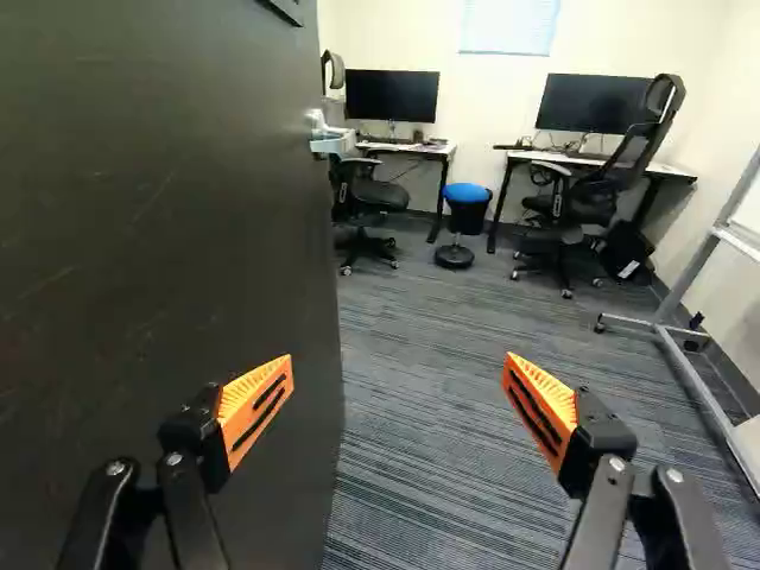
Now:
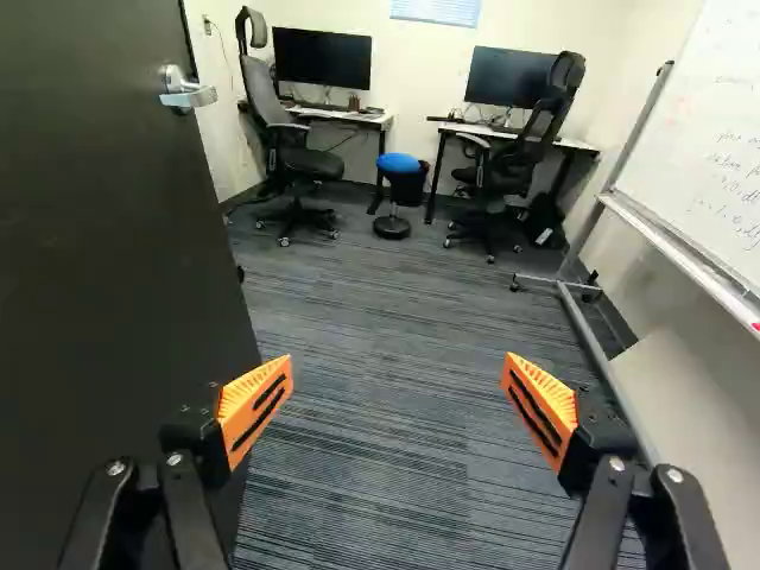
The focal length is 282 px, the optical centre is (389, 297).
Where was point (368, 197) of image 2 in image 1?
[428, 226]
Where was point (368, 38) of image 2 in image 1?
[436, 73]
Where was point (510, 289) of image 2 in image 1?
[594, 330]
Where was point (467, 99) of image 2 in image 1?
[538, 126]
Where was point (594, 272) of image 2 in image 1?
[698, 315]
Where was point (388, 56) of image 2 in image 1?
[455, 89]
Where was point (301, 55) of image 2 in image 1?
[369, 93]
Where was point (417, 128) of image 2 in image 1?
[481, 157]
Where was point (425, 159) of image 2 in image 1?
[489, 187]
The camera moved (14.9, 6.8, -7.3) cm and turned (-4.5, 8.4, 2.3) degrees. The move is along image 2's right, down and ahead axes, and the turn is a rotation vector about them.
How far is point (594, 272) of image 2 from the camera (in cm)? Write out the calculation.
Match in image 1: (698, 315)
Lens distortion: too large to triangulate
Depth ≈ 191.6 cm
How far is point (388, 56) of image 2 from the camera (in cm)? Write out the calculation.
Match in image 1: (455, 89)
Lens distortion: small
Corrected for the turn = (455, 89) rotated by (4.5, -8.4, -2.3) degrees = (406, 56)
Shift in x = 406 − 388 = 18 px
Pixels from centre = 406 − 389 = 17 px
Depth = (focal length × move right − pixels from centre × move ahead) / shift = (282 × 14.9 − 17 × (-7.3)) / 18 = (4201.8 − (-124.1)) / 18 = 4325.9 / 18 = 240.3 cm
